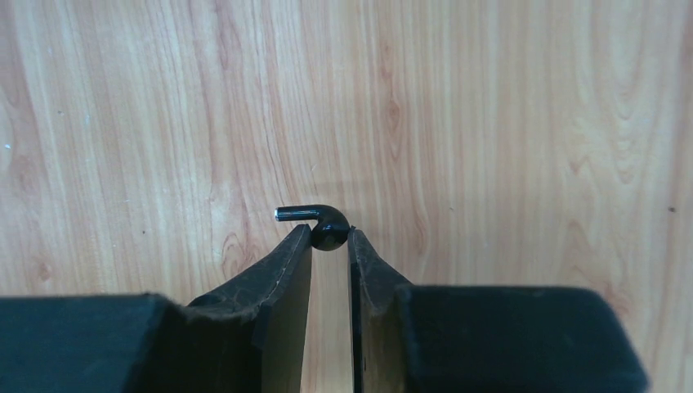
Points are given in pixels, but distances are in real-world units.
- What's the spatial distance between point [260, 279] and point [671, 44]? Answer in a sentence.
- I get 21.3 centimetres.
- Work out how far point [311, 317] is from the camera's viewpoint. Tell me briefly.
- 18.5 centimetres from the camera.
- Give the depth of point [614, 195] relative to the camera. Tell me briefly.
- Approximately 17.7 centimetres.
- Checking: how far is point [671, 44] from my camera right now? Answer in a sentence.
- Point [671, 44] sits about 16.5 centimetres away.
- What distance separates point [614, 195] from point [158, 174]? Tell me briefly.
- Roughly 22.9 centimetres in a straight line.
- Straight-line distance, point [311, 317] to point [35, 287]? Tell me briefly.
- About 14.3 centimetres.
